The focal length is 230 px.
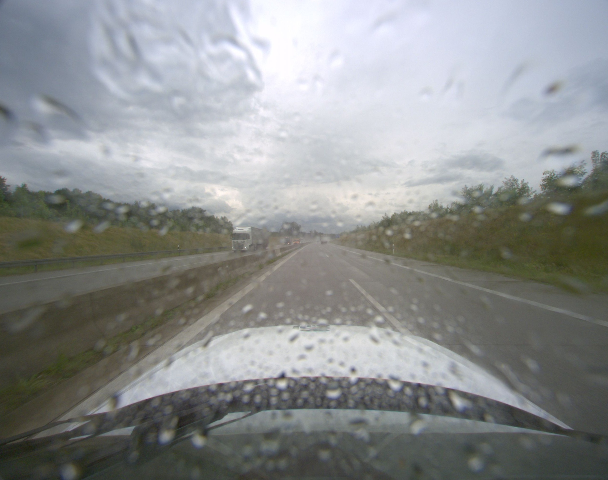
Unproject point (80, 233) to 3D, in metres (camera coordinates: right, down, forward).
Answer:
(-22.69, -0.50, 22.64)

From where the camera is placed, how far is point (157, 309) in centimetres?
457

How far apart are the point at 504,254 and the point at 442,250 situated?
6.61 m

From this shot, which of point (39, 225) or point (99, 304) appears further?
point (39, 225)

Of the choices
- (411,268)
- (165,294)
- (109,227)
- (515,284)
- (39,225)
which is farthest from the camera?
(109,227)

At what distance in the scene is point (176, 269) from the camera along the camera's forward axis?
19.4ft

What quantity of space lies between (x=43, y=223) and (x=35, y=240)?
12.6 ft

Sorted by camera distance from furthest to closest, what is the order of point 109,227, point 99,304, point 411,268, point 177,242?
point 177,242
point 109,227
point 411,268
point 99,304

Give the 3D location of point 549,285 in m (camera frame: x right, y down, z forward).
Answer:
(7.50, 1.43, 7.06)

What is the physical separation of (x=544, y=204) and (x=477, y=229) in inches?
180

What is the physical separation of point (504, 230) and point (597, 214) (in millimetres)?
4972

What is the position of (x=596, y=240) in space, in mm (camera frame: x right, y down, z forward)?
(13364, 66, 10547)

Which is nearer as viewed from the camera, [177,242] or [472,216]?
[472,216]

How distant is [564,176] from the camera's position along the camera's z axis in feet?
60.2

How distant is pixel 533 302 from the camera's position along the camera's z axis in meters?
5.26

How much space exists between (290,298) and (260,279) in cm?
296

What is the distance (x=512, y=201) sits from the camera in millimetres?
22400

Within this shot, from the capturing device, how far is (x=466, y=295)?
19.9ft

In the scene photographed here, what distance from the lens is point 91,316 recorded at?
3.30 meters

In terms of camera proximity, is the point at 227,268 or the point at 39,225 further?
the point at 39,225

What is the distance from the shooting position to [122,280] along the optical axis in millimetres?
4085

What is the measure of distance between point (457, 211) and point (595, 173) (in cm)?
1288

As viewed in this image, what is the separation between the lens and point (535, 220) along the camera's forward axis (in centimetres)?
1573
